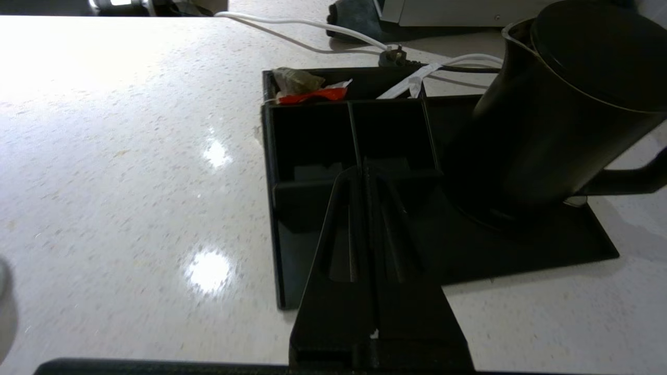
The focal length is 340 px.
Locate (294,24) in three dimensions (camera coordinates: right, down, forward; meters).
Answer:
(-0.060, -0.239, 0.484)

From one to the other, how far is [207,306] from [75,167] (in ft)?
0.687

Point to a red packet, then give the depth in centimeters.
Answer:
(312,95), 31.6 centimeters

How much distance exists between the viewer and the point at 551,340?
1.027 feet

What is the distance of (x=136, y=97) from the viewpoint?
397 millimetres

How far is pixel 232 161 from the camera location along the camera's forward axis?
368mm

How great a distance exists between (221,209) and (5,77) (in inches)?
12.58

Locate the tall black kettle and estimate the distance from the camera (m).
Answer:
[547,120], 0.242 m

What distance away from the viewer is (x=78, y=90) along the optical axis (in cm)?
39.5

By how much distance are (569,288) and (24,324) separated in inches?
19.79

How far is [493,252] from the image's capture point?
345 mm

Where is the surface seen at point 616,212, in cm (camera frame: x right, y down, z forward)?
(33.9, 2.9, 39.8)

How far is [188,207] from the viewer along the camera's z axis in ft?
1.107

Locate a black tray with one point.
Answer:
[520, 250]

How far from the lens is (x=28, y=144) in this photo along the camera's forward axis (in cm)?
35.3

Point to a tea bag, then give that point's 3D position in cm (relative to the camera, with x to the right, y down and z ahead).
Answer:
[297,80], at (-3.4, -9.8, 30.3)

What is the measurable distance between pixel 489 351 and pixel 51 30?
2.115 feet

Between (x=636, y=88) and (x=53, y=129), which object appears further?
(x=53, y=129)

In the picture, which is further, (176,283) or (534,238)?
(534,238)

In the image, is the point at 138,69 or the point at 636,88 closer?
the point at 636,88

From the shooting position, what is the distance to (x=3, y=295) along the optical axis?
28.4 cm
